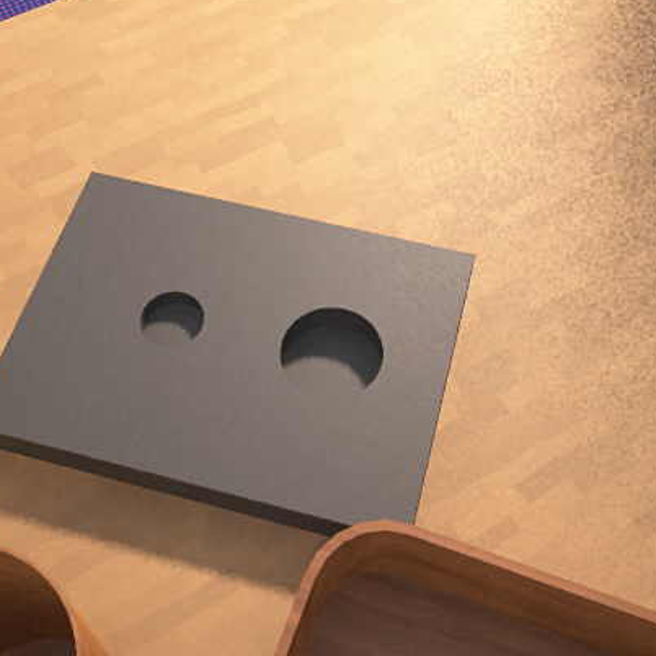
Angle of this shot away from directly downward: 29 degrees
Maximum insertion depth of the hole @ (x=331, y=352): 0.7 inches
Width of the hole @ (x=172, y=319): 1.3 inches
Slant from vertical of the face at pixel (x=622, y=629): 0 degrees
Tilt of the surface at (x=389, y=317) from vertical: 90 degrees
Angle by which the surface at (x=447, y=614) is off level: 0 degrees
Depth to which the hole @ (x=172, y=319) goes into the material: 0.4 inches
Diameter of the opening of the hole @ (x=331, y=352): 2.0 inches
